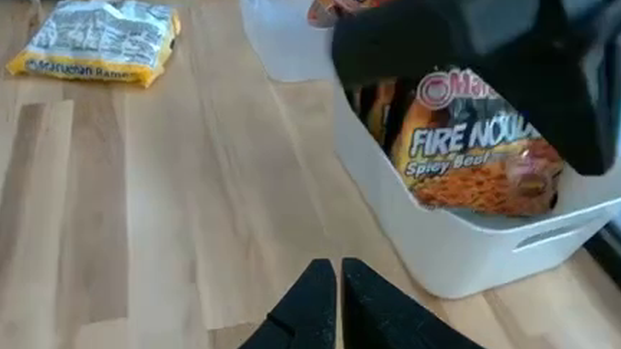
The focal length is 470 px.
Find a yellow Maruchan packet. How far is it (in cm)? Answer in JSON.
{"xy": [104, 39], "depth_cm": 43.5}
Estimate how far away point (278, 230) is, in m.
0.33
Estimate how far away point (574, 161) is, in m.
0.20
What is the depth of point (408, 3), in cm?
12.4
